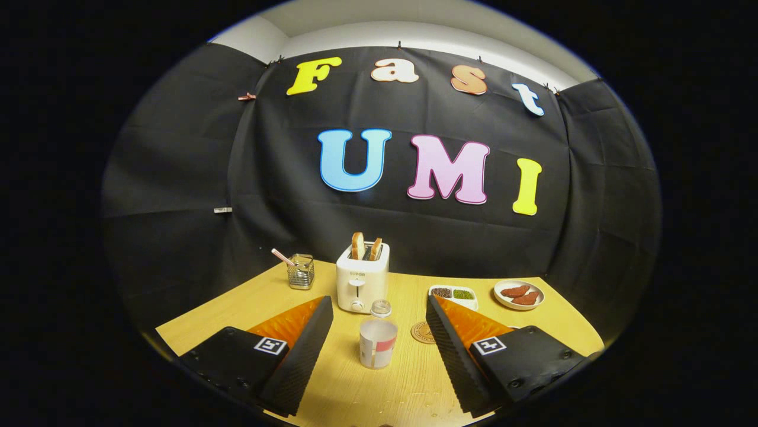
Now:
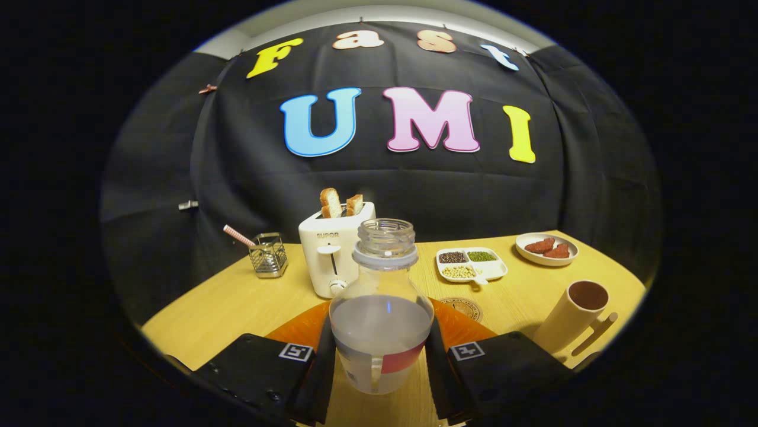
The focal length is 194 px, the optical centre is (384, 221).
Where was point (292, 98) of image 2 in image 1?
[330, 129]
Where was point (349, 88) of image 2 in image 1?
[381, 129]
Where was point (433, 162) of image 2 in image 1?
[443, 210]
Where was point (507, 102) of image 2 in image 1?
[523, 154]
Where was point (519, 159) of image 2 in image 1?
[520, 212]
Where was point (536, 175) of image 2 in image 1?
[533, 226]
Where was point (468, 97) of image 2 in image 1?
[486, 149]
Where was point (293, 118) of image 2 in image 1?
[329, 151]
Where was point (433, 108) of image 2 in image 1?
[452, 160]
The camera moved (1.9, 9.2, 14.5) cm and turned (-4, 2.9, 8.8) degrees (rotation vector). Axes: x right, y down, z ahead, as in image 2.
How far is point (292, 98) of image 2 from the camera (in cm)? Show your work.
Match in image 1: (330, 129)
Lens distortion: too large to triangulate
Estimated depth: about 54.5 cm
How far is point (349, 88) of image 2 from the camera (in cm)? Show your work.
Match in image 1: (381, 129)
Lens distortion: too large to triangulate
Estimated depth: about 55.2 cm
